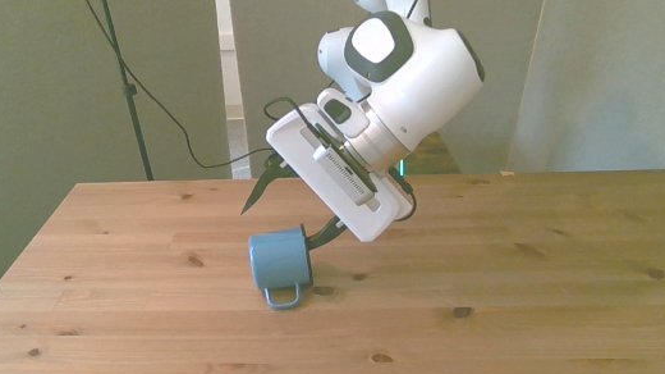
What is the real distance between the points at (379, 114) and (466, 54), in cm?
11.4
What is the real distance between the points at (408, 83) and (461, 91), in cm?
5.9
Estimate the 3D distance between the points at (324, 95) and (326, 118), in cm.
2.7
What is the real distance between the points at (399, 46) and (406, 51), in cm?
1.0
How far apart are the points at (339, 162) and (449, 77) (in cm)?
16.3
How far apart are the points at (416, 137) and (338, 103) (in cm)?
10.2
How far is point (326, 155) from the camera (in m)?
0.635
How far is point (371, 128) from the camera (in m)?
0.592
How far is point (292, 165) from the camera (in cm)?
64.3
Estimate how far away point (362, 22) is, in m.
0.629
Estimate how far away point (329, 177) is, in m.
0.640
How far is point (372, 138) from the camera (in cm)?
59.2
